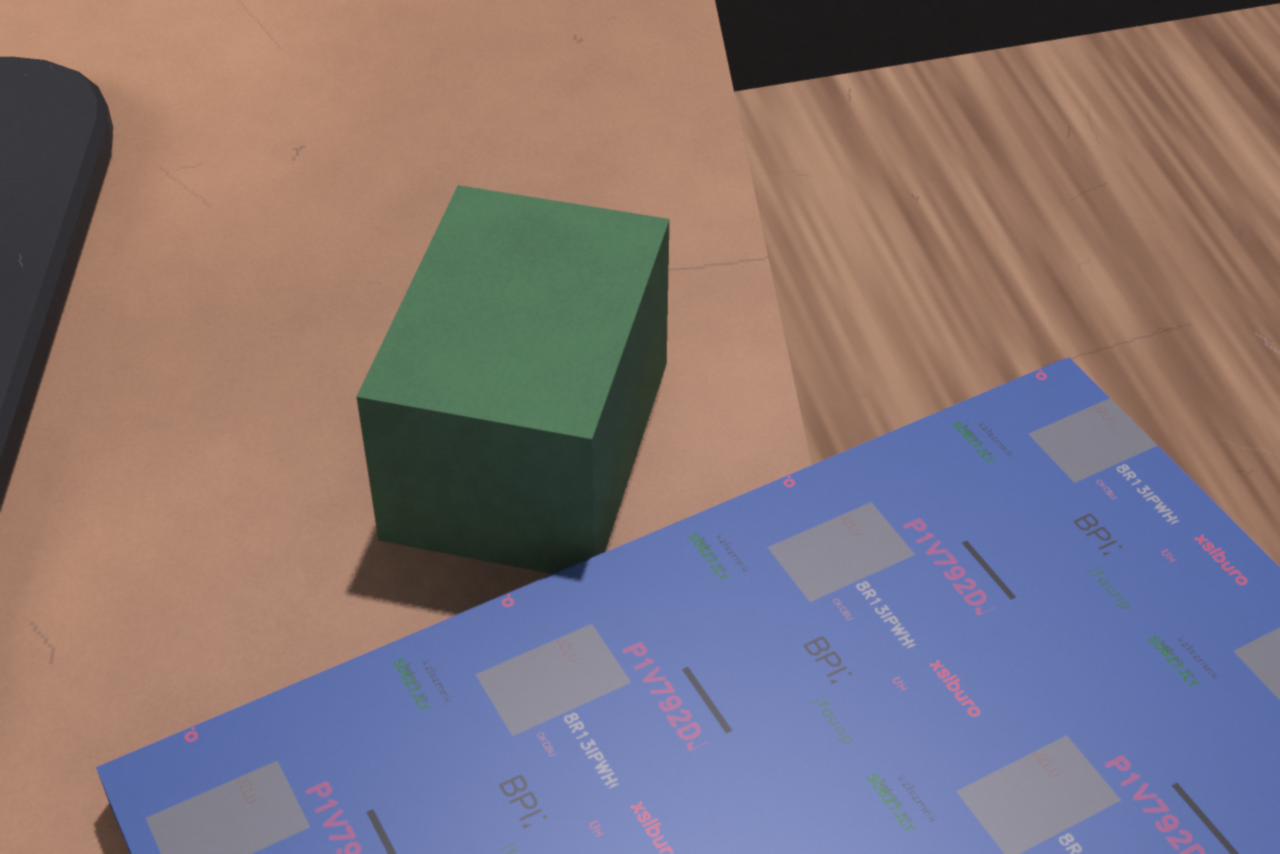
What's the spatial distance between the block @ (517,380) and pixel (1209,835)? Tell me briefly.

I get 13.5 cm.

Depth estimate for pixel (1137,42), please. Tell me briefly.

The depth is 45.9 cm.

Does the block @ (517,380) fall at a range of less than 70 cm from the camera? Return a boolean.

True

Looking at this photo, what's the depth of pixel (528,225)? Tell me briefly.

The camera is 35.3 cm from pixel (528,225).

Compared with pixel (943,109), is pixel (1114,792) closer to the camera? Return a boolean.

True

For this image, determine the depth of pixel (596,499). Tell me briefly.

Looks like 33.0 cm.

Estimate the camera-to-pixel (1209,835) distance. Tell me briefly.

29.5 cm, roughly.

